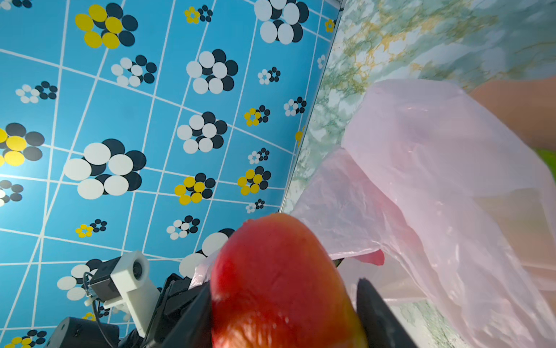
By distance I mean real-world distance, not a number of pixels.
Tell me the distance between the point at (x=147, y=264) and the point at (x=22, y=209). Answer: 42.8 centimeters
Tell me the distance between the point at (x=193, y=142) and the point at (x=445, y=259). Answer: 57.5 centimeters
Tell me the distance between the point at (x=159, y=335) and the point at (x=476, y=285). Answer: 31.1 centimeters
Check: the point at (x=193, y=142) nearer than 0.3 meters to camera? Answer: no
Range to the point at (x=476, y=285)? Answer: 13.5 centimeters
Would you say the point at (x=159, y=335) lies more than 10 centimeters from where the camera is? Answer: yes
